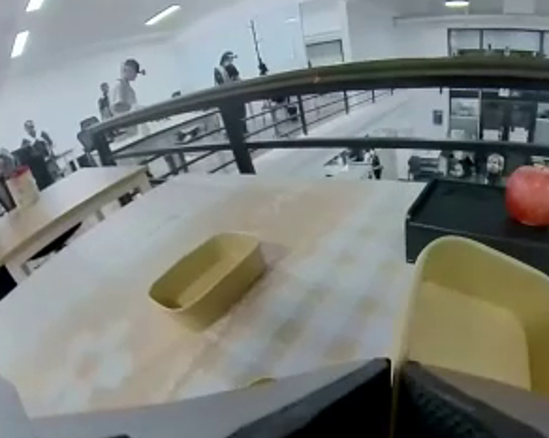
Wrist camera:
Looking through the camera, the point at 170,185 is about 40 in away.
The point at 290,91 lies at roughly 35 in from the camera.
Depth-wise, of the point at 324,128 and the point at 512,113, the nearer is the point at 324,128.
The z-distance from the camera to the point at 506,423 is 2 in.
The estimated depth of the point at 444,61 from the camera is 22 in.
